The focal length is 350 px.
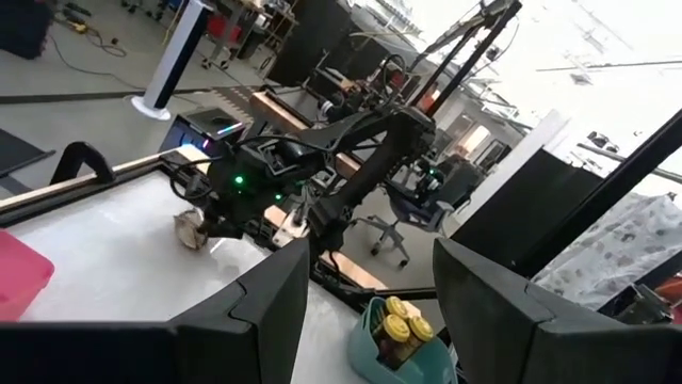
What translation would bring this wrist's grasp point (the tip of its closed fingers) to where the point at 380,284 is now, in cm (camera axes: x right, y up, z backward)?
(8.4, -20.3, -75.0)

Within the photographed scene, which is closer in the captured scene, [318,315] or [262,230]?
[318,315]

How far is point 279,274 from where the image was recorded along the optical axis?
0.254ft

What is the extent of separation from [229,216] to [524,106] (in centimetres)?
471.4

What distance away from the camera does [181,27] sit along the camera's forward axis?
243.2 cm

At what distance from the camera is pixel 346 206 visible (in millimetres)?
700

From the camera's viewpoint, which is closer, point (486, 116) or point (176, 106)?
point (176, 106)

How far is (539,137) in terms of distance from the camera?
4143 mm

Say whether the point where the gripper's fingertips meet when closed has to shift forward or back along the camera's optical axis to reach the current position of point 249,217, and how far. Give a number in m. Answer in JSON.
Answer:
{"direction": "forward", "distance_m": 0.475}

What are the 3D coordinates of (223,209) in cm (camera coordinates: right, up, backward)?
(-20.2, -2.5, -58.1)

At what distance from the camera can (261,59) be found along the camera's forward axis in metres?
5.255

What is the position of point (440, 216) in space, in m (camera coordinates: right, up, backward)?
(0.800, -0.174, -2.836)

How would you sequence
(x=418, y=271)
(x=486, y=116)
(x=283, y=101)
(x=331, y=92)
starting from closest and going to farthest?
(x=283, y=101) < (x=331, y=92) < (x=418, y=271) < (x=486, y=116)

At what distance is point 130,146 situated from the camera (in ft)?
7.107

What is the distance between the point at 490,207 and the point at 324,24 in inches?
117.68

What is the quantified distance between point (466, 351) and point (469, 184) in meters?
3.080

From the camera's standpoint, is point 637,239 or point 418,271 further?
point 418,271

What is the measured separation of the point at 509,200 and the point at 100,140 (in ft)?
11.606

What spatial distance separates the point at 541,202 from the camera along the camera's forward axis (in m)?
3.222

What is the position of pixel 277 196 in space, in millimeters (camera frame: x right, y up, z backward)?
(-107, -3, -566)

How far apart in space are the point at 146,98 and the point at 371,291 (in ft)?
8.606

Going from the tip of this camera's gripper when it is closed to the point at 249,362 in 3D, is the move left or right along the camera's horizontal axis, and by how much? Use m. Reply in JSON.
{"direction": "left", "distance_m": 0.025}

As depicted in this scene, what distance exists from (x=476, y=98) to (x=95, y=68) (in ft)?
13.553

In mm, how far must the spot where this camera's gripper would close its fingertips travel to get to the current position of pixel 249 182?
437

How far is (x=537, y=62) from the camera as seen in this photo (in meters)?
4.184

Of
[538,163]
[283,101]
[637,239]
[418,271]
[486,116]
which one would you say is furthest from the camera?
[486,116]

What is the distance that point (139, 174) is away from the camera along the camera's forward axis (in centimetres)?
66.2
